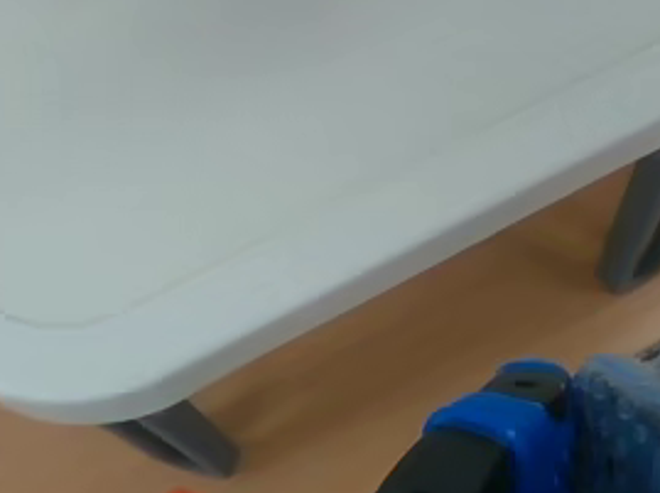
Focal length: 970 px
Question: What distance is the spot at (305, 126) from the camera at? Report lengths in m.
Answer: 0.308 m

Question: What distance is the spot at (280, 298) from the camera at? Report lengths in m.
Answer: 0.290 m

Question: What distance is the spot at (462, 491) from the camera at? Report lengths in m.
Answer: 0.092 m

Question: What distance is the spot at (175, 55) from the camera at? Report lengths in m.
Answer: 0.321 m

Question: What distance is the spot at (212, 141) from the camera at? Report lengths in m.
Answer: 0.309 m

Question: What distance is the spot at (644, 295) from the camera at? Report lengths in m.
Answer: 0.499 m

